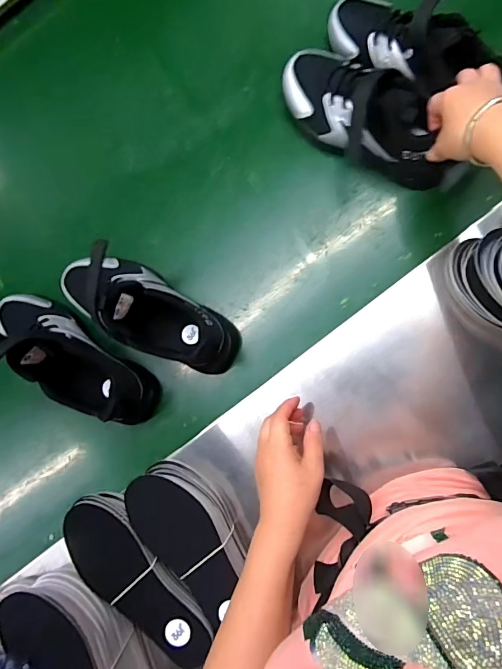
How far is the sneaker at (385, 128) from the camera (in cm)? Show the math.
Edge pixels: (282, 77), (466, 167)
Actual span across the line of sight ≈ 22.8 cm
Span in the image = √((466 - 282)² + (167 - 77)²) = 205 px
Focal length ≈ 420 px
Depth = focal length · actual span / span in the image = 420 · 22.8 / 205 = 46.7 cm
